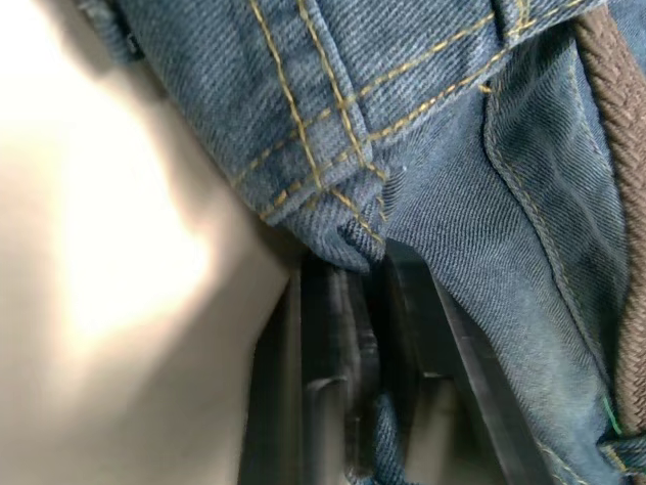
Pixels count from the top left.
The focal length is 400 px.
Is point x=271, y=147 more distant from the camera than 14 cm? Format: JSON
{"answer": false}
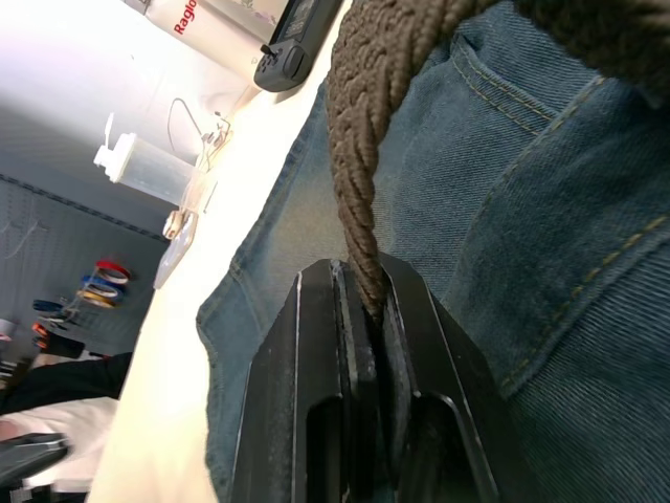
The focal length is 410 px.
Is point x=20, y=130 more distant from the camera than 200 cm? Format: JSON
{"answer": false}
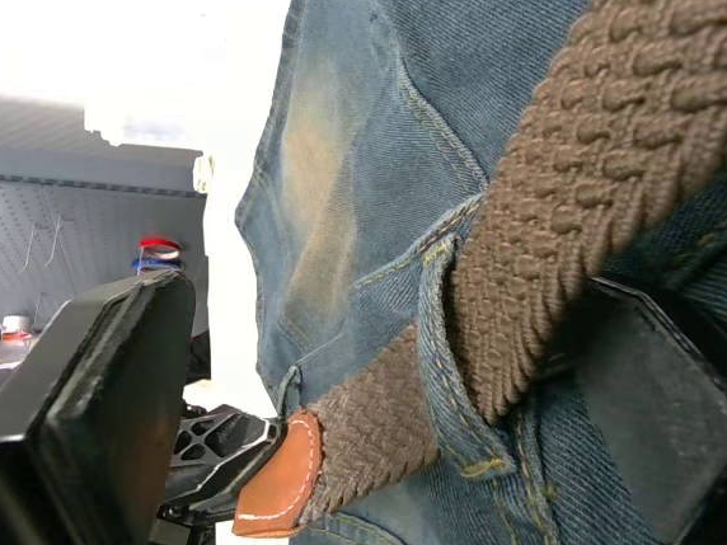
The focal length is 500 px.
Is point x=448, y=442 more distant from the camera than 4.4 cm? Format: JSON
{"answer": true}
